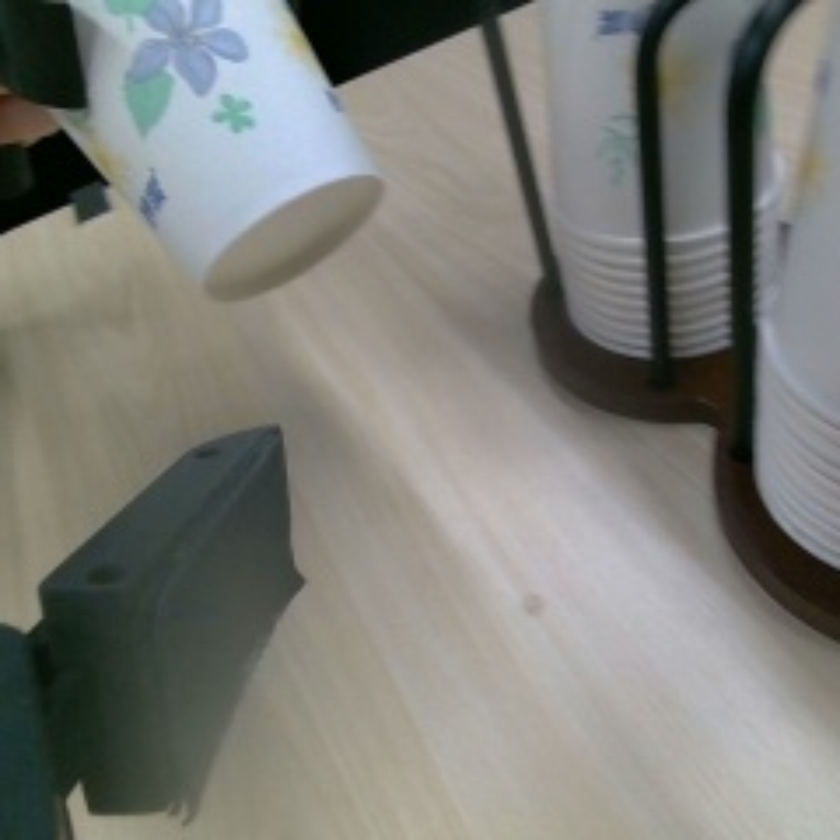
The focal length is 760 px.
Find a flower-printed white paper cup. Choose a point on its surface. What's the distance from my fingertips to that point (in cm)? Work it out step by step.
Where the fingertips would meet: at (573, 463), depth ≈ 11.2 cm
Flower-printed white paper cup: at (211, 131), depth ≈ 16.4 cm
Ahead = object depth - fingertip depth = 16.4 - 11.2 = 5.2 cm
Right of the fingertips ≈ -7.4 cm
Down from the fingertips ≈ -6.9 cm
Total distance = √(ahead² + right² + down²) = √(5.2² + (-7.4)² + (-6.9)²) = 11.4 cm
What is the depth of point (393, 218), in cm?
36.9
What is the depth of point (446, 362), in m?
0.29
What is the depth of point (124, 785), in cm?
6.7
